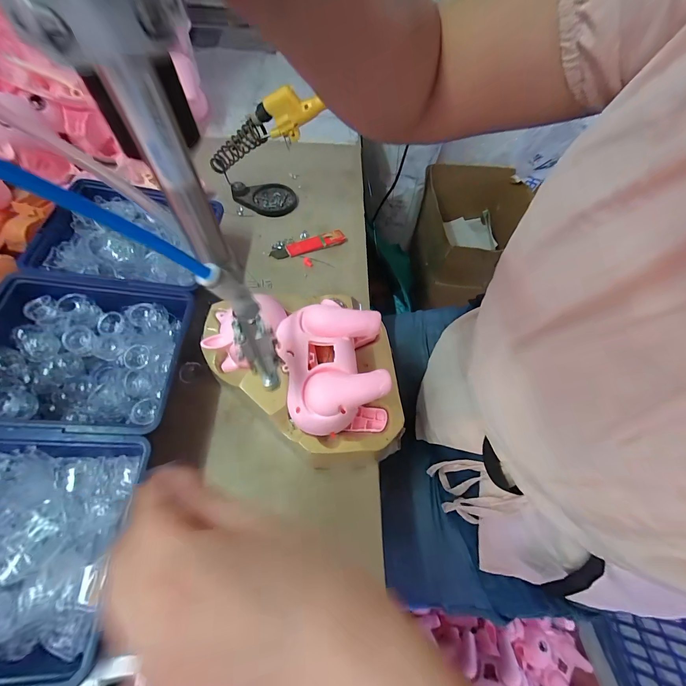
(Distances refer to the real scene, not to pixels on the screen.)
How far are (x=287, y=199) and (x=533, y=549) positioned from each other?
52.1 centimetres

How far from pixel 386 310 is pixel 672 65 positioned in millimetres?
812

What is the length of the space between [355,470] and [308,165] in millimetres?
475

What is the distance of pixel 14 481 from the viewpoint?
0.782 feet

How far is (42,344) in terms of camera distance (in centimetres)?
28.2

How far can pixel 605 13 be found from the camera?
16.1 cm

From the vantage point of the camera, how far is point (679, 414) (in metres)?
0.133

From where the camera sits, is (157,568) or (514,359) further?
(514,359)

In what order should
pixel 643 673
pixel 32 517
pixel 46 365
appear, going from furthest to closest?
pixel 643 673, pixel 46 365, pixel 32 517

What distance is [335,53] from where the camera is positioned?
17.9 centimetres

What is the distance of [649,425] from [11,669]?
0.364 meters

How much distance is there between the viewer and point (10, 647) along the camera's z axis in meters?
0.190

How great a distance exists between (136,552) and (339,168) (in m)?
0.556

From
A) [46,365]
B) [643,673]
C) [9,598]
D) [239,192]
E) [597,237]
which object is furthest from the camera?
[643,673]

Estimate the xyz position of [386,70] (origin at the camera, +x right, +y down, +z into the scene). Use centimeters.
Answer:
(2.8, -17.8, 20.4)

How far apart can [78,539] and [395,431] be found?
9.92 inches

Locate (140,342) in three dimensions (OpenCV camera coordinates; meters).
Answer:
(-0.203, -0.001, 0.313)

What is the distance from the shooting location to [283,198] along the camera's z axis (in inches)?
18.78

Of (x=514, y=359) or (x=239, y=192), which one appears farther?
(x=239, y=192)

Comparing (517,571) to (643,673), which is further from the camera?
(643,673)

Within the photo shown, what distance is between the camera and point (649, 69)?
168 millimetres

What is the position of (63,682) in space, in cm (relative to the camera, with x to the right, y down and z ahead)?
(-15.8, 19.1, 17.6)

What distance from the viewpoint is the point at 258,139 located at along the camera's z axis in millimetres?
398
